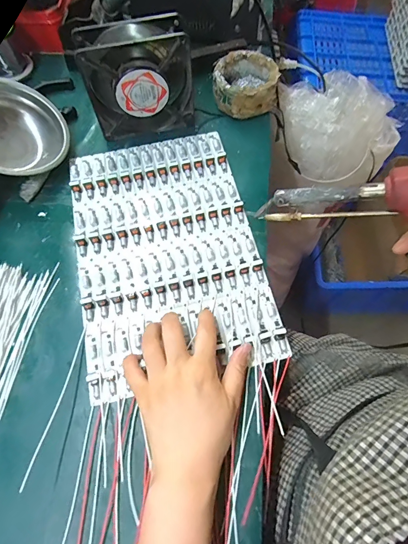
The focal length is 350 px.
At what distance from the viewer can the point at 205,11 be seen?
48.6 cm

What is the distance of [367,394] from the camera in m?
0.381

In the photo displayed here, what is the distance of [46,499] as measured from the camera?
29.7 centimetres

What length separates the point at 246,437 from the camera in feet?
1.030

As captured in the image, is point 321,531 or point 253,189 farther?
point 253,189

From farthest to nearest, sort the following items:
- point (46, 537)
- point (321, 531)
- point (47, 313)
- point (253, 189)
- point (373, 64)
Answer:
point (373, 64) > point (253, 189) > point (47, 313) > point (46, 537) > point (321, 531)

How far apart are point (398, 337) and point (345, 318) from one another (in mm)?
157

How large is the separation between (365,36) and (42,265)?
3.713 ft

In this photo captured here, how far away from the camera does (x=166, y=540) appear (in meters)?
0.242

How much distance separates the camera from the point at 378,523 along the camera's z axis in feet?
0.554

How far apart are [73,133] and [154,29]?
0.166m

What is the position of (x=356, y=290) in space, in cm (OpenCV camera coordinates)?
(38.0, 4.5, 86.3)

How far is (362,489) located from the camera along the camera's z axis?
0.633 feet

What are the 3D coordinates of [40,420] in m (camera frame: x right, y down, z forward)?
(-0.147, 0.134, 0.319)

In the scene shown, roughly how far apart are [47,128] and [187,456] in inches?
16.28

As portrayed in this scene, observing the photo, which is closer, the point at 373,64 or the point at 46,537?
the point at 46,537

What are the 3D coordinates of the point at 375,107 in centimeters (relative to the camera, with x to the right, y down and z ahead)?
(34.5, -33.2, 69.4)

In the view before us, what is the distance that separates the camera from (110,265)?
38.2cm

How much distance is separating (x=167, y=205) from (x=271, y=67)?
0.234 meters

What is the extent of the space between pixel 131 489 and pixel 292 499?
0.485 feet

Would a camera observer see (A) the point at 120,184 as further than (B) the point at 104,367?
Yes

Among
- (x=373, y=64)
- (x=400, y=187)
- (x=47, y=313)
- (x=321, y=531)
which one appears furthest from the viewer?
(x=373, y=64)

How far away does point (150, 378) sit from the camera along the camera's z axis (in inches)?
11.71
